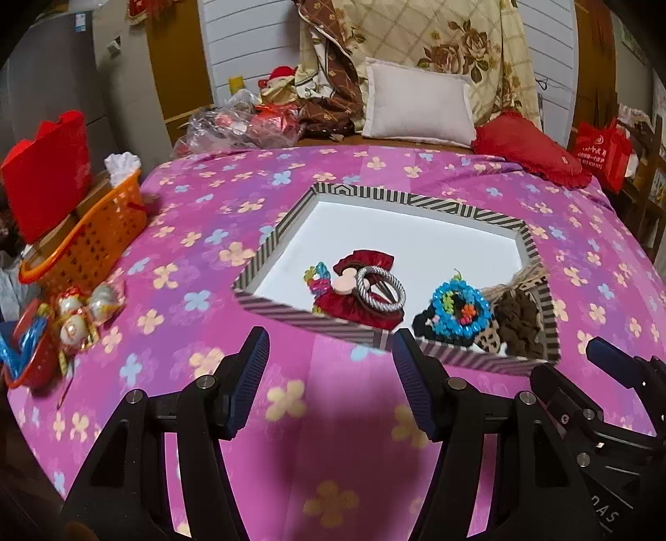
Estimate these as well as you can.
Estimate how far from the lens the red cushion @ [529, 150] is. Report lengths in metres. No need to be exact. It's 0.52 metres away.
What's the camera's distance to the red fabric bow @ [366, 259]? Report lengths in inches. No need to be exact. Roughly 11 inches from the viewpoint.
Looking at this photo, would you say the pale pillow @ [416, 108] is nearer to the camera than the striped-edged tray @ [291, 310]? no
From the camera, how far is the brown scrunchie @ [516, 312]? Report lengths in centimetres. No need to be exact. The depth is 20 centimetres.
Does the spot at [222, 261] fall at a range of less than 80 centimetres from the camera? yes
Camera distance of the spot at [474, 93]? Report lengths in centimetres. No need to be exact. The camera is 71 centimetres from the spot at [474, 93].
